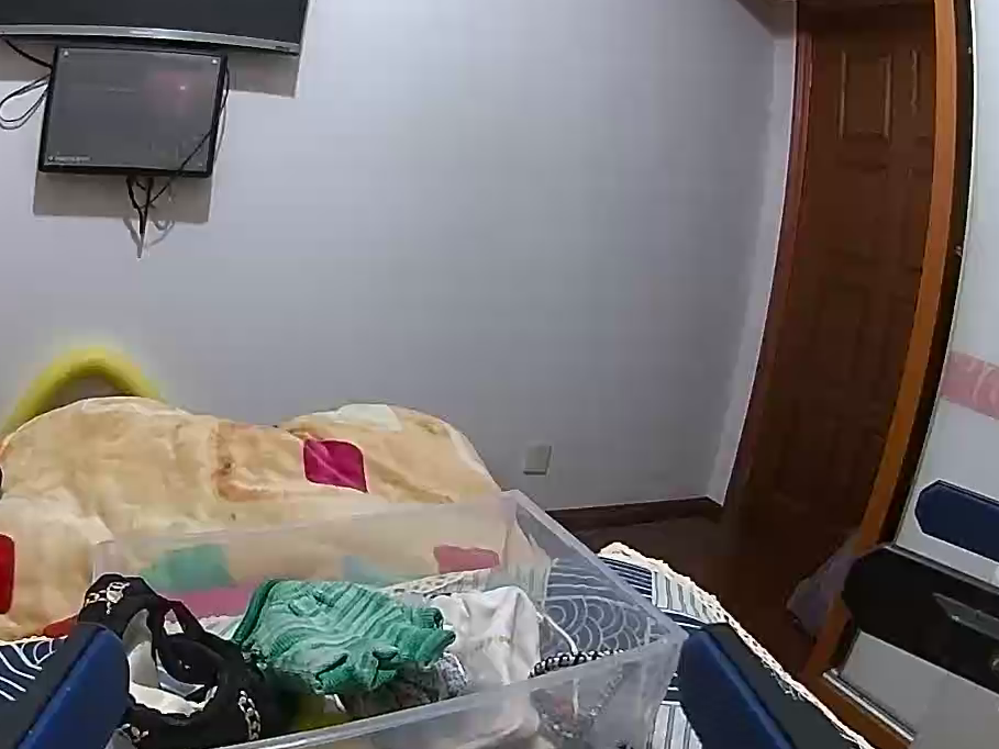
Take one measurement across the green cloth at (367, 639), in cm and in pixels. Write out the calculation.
Real size ≈ 9.3 cm
Opposite edges: (233, 634), (451, 643)
Size in the image = √((451 − 233)² + (643 − 634)²) = 218 px
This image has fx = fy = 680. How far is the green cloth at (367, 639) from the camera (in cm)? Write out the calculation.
Depth = focal length × real size / size in the image = 680 × 9.3 / 218 = 29.0 cm
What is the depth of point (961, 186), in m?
0.944
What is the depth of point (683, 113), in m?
1.868
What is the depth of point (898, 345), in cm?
165.9
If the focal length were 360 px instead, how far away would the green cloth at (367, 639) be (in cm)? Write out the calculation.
Depth = focal length × real size / size in the image = 360 × 9.3 / 218 = 15.4 cm
